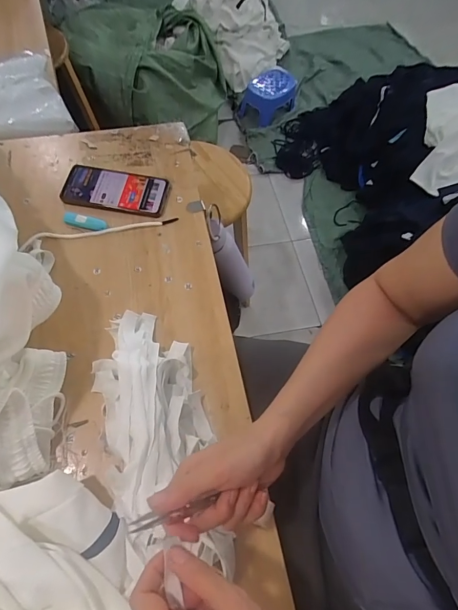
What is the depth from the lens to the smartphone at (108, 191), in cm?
61.5
